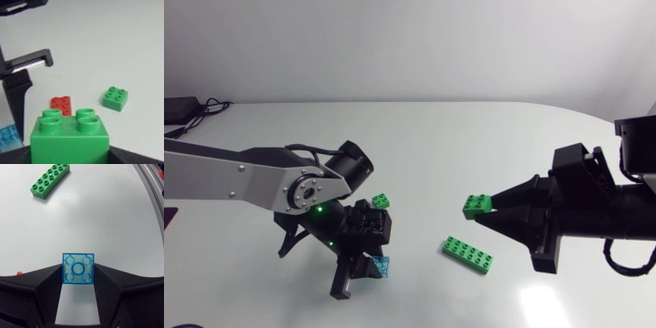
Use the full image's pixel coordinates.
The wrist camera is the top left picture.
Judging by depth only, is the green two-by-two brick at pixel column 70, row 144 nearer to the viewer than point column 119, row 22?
yes

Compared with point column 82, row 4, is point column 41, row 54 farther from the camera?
no

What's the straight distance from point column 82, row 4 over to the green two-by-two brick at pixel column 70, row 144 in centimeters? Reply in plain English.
The distance from point column 82, row 4 to the green two-by-two brick at pixel column 70, row 144 is 69 centimetres.

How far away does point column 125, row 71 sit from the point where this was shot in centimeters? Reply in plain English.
Along the camera's viewing axis, point column 125, row 71 is 46 centimetres out.

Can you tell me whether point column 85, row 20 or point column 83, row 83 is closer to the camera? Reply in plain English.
From the camera's viewpoint, the closer of point column 85, row 20 and point column 83, row 83 is point column 83, row 83.

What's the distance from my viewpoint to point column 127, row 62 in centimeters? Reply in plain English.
Point column 127, row 62 has a depth from the camera of 48 centimetres.

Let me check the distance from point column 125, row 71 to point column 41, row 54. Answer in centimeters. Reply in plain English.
From point column 125, row 71 to point column 41, row 54 it is 22 centimetres.

